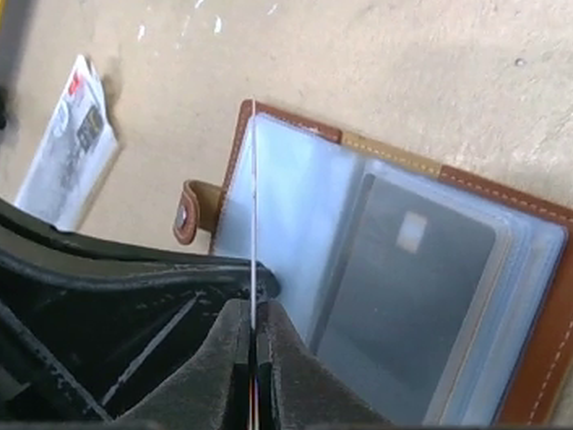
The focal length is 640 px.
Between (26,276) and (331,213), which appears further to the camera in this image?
(331,213)

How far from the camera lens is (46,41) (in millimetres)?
447

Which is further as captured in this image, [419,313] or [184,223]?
[184,223]

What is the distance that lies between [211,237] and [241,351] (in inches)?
6.74

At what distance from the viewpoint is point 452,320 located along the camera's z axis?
183 millimetres

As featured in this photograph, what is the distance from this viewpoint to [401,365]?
195 mm

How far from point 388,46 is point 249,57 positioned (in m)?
0.08

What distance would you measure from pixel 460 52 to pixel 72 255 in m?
0.14

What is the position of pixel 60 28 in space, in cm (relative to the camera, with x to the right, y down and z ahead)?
(-15.3, -12.6, 43.0)

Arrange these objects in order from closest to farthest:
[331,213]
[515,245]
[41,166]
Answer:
[515,245]
[331,213]
[41,166]

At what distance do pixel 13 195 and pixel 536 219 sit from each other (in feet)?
1.36

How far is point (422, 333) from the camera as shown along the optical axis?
7.48 inches

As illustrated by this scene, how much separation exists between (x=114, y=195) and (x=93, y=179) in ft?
0.07

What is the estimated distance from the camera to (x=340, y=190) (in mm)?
220

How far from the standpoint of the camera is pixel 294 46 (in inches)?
10.10

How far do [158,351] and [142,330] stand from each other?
0.034 feet

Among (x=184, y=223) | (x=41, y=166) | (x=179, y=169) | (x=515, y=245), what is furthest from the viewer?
(x=41, y=166)

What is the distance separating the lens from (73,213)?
15.24 inches

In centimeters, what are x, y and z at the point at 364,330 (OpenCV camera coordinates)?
(2.5, 3.7, 20.7)

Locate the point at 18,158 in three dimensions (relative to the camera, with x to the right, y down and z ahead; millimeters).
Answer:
(-202, -43, 474)

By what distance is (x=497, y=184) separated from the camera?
18.8cm

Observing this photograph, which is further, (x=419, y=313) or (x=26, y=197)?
(x=26, y=197)

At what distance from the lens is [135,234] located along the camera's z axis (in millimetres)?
341
